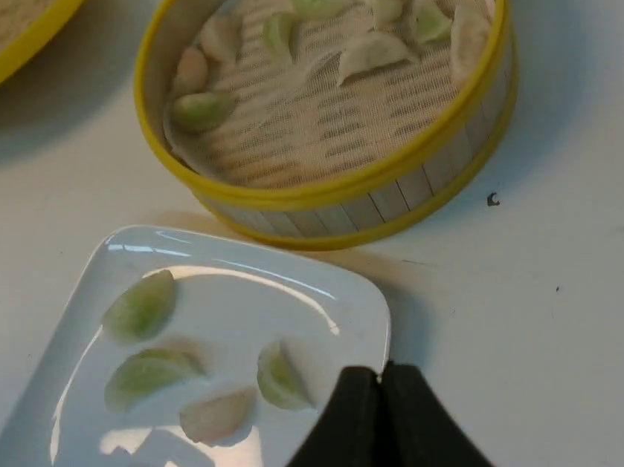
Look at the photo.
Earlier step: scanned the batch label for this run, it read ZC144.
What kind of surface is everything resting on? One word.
Table
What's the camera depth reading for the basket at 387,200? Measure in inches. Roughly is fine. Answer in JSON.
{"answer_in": 16}
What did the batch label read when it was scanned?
The batch label read ZC144.
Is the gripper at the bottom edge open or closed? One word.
Closed
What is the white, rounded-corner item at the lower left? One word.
Plate
